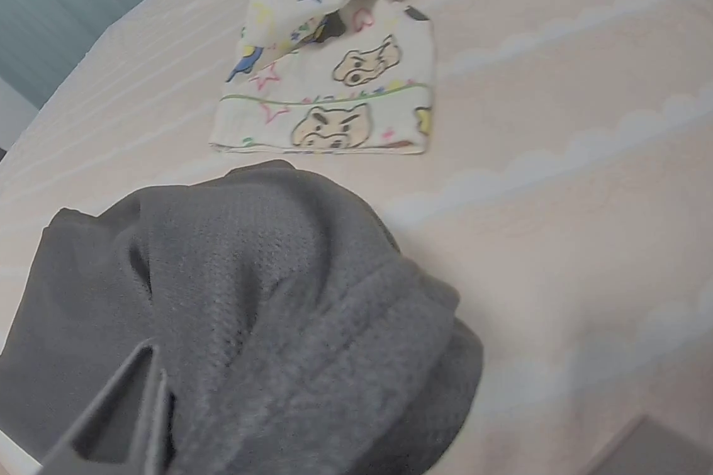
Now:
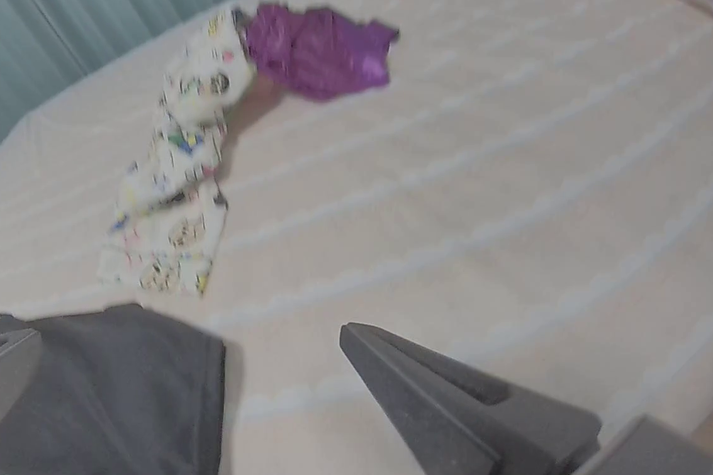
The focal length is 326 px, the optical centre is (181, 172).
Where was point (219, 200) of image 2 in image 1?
[414, 15]
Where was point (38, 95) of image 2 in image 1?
[121, 11]
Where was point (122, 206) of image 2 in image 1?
[251, 33]
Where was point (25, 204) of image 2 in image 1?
[108, 94]
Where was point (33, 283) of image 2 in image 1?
[114, 171]
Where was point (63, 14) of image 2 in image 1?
out of view
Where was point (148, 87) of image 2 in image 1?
out of view
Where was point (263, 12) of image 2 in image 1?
out of view
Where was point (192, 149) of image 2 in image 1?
out of view
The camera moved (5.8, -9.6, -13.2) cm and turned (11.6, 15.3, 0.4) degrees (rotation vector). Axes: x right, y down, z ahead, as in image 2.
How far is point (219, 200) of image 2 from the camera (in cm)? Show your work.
Match in image 1: (414, 15)
Lens distortion: too large to triangulate
Depth ≈ 35.9 cm
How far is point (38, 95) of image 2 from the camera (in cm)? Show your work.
Match in image 1: (121, 11)
Lens distortion: too large to triangulate
Depth ≈ 187.1 cm
